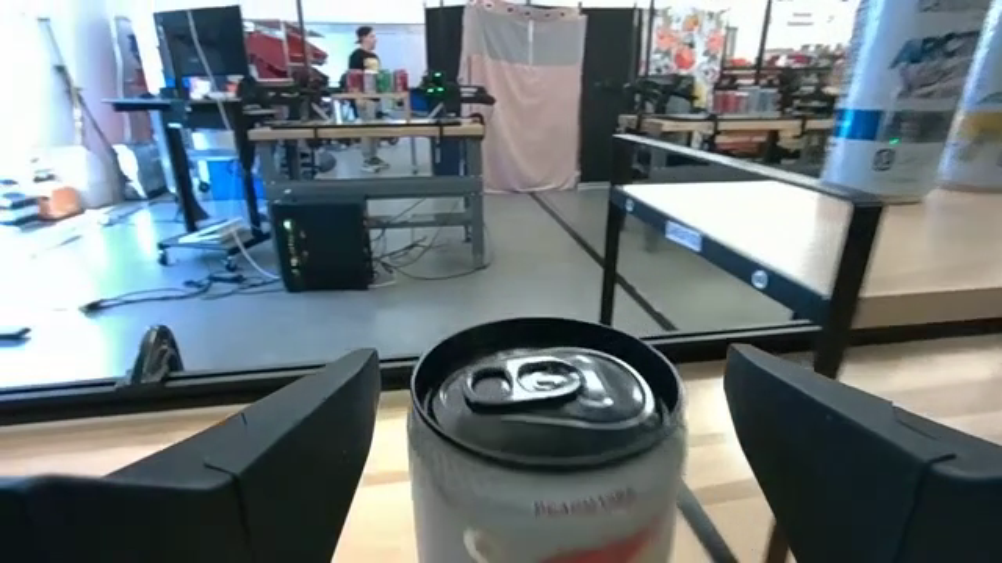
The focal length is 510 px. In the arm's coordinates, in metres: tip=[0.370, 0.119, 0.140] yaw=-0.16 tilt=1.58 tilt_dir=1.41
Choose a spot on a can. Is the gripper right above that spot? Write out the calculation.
Can: at (547, 454)
Where the gripper would land: (551, 375)
Offset right in the image ≈ -0.003 m
Offset up in the image ≈ -0.022 m
Image right, in the arm's axes = (cos(yaw), sin(yaw)) = (cos(-0.16), sin(-0.16)) = (0.987, -0.159)
Image up, in the arm's axes = (-sin(yaw), cos(yaw)) = (0.159, 0.987)
Move = offset right × image right + offset up × image up = -0.003 × (0.987, -0.159) + (-0.022) × (0.159, 0.987) = (-0.006, -0.021) m
New position = tip + move = (0.370, 0.119) + (-0.006, -0.021) = (0.364, 0.098) m
Distance to move = √((-0.006)² + (-0.021)²) = 0.022 m
Lined up (within 0.02 m)? 0.022 ≥ 0.02, so no
